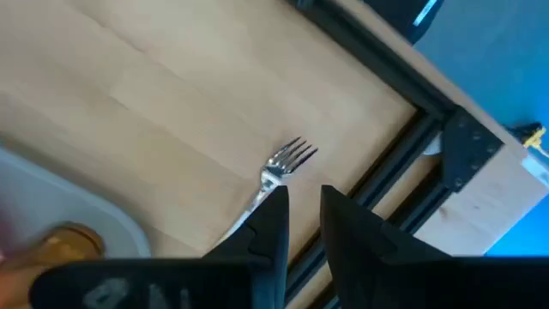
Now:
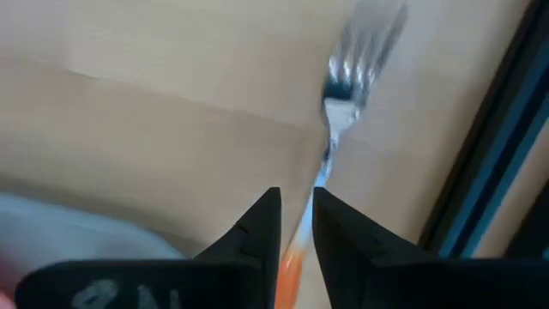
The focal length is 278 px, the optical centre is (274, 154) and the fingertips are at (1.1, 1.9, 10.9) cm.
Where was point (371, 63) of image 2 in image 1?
[290, 164]
